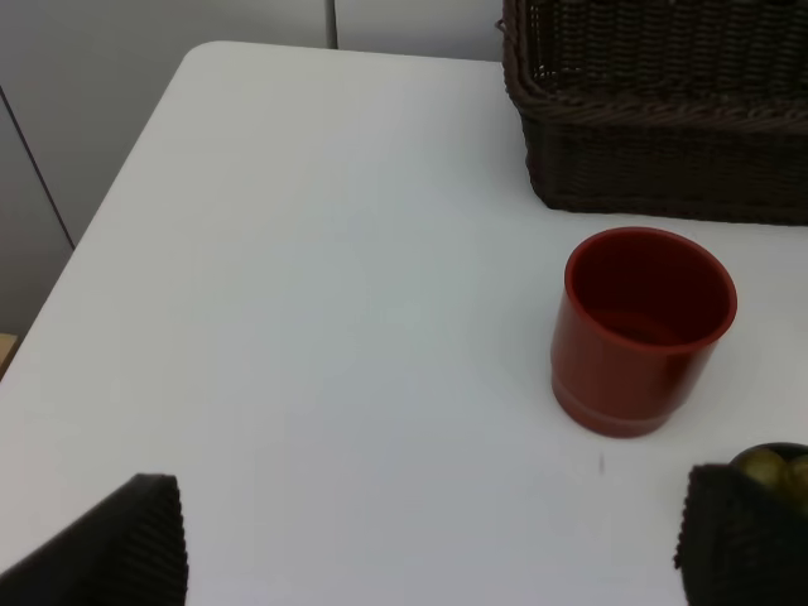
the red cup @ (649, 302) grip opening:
74 millimetres
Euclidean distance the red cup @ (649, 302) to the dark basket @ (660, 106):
111 millimetres
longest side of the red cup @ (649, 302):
108 millimetres
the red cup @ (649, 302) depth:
423 millimetres
